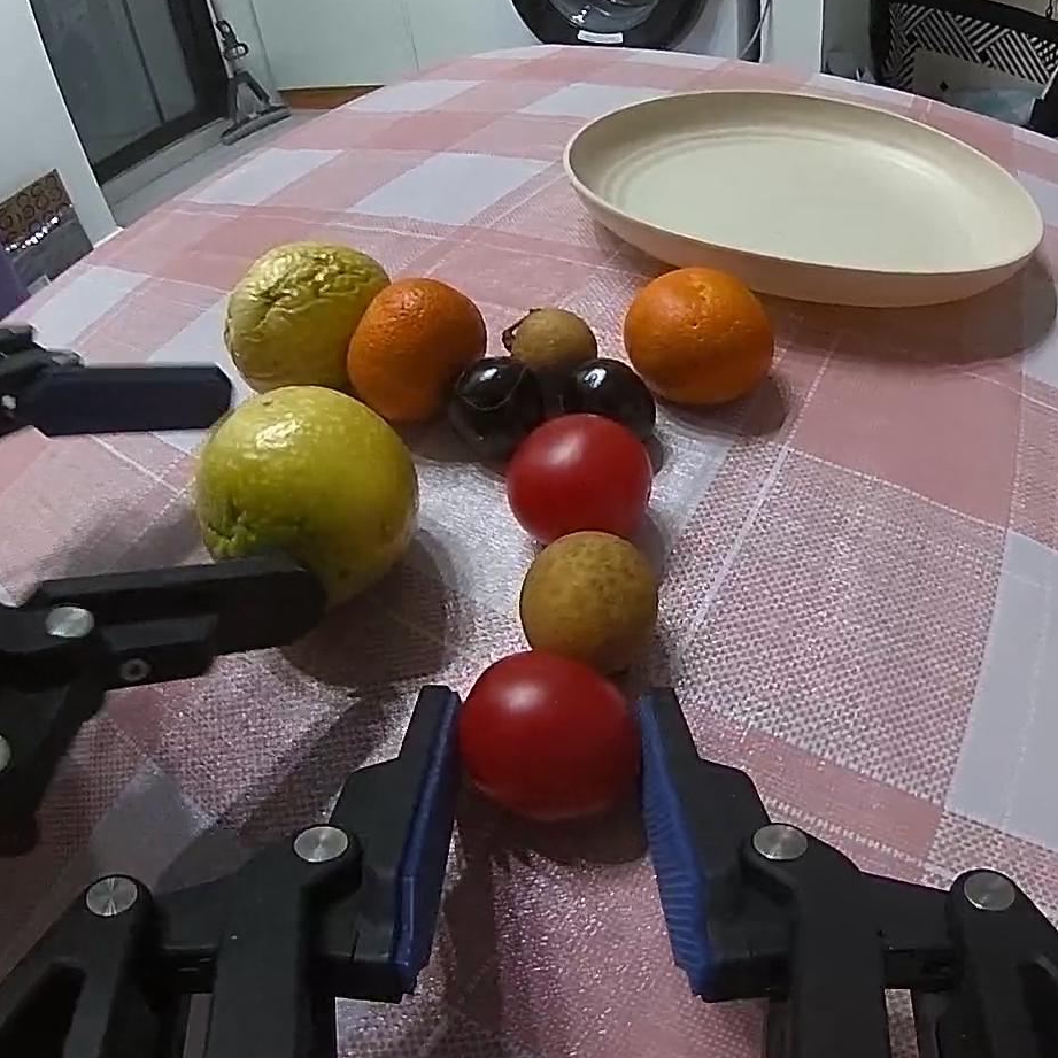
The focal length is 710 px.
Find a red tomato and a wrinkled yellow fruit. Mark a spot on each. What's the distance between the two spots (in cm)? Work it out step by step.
Red tomato: pixel (547, 738), depth ≈ 9.4 cm
Wrinkled yellow fruit: pixel (298, 302), depth ≈ 17.5 cm
Offset across the image ≈ 11.4 cm
Depth offset = 17.5 - 9.4 = 8.1 cm
Total distance = √(offset across the image² + depth offset²) = √(11.4² + 8.1²) = 14.0 cm
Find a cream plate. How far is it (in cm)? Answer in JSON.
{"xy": [802, 193], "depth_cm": 25.9}
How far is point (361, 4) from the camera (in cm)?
152.9
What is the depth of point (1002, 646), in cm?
12.8
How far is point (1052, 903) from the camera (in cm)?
9.3
